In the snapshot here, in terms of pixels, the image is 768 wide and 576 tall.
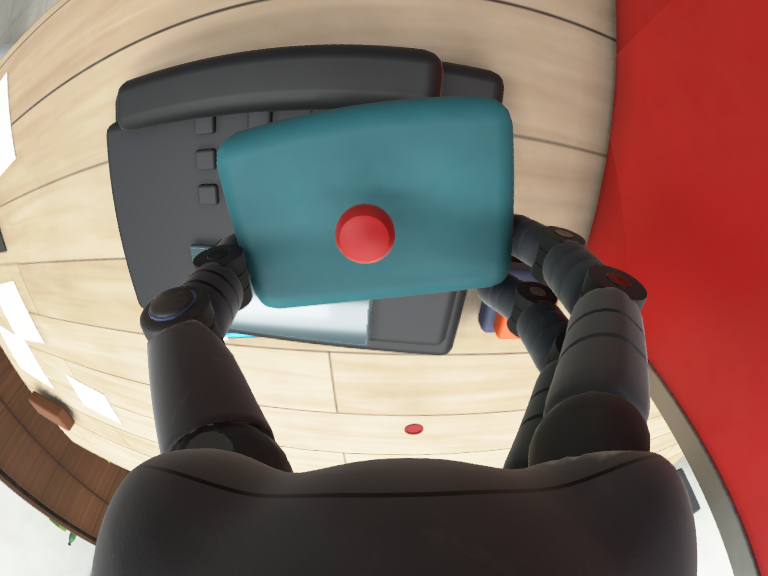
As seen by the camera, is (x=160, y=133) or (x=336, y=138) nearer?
(x=336, y=138)

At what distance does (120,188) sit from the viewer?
21.7cm

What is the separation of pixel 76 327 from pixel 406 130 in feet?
2.402

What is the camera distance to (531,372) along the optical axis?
0.426 m

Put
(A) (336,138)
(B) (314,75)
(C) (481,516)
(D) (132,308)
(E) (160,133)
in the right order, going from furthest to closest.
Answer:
(D) (132,308) > (E) (160,133) > (B) (314,75) > (A) (336,138) > (C) (481,516)

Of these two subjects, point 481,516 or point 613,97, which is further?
point 613,97

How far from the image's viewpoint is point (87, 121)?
0.227 meters

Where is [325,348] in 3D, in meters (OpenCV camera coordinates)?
(-0.078, 0.081, 0.401)

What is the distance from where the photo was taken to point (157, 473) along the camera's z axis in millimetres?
30

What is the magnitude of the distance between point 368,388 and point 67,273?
0.581m

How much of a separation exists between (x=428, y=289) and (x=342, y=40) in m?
0.246

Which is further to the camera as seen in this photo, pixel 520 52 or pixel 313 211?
pixel 520 52

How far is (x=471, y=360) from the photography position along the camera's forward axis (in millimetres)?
410

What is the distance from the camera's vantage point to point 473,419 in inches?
19.11

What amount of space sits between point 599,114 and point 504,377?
1.237ft

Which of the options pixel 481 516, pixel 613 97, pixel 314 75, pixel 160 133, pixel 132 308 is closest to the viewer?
pixel 481 516

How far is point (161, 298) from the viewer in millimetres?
83

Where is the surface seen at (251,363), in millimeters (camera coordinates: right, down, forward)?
(-197, 113, 423)

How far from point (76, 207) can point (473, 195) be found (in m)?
0.532

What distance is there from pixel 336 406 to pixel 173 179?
1.297 ft

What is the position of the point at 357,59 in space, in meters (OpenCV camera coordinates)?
(-0.017, -0.145, 0.159)

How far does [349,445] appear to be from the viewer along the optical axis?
0.532 m

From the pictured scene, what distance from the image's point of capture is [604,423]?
0.039 m
